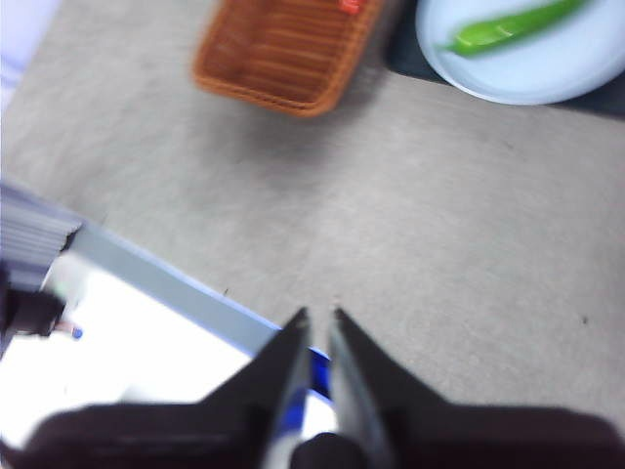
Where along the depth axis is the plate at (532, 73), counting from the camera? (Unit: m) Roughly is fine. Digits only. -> 0.42
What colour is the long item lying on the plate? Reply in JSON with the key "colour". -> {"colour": "green"}
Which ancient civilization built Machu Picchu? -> The Inca
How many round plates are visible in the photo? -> There is one round plate visible.
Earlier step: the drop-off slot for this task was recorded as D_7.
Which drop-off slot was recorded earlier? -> Slot D_7
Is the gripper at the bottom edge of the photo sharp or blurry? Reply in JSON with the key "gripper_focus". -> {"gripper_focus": "blurry"}
